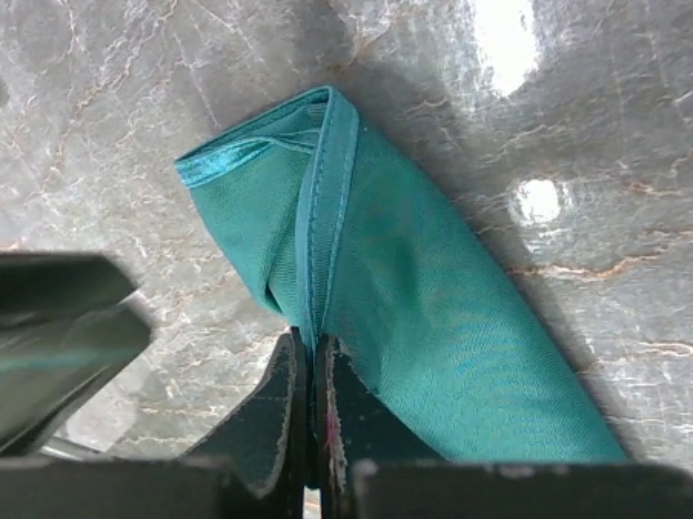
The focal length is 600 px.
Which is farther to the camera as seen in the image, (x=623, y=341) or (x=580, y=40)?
(x=623, y=341)

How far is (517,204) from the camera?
0.537ft

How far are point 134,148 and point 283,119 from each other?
8.1 centimetres

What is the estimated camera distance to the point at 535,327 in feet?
0.578

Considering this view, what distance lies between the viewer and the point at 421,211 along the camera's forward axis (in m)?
0.166

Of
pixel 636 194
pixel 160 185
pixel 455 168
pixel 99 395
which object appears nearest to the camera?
pixel 636 194

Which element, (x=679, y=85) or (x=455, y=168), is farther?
(x=455, y=168)

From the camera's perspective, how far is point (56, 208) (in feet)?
0.938

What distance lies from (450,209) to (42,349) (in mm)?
109

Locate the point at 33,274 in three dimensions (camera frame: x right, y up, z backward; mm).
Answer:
(-77, -4, -145)

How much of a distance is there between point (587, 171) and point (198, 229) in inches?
5.84

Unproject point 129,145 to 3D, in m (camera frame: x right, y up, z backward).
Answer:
(-0.085, 0.045, -0.231)

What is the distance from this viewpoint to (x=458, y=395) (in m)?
0.194

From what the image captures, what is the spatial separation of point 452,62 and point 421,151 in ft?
0.088

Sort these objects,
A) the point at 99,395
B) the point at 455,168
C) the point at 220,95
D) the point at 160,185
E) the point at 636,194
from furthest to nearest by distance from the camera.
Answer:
the point at 99,395 → the point at 160,185 → the point at 220,95 → the point at 455,168 → the point at 636,194

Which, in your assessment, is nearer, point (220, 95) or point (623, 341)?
point (623, 341)

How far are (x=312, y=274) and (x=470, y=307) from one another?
52 millimetres

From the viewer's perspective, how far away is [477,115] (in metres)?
0.155

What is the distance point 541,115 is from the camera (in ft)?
0.483

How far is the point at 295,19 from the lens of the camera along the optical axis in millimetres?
166

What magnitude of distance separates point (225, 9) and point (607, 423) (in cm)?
17.2

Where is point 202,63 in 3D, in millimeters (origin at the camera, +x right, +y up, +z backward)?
(-46, 63, -191)

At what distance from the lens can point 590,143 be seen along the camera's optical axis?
14.5 cm
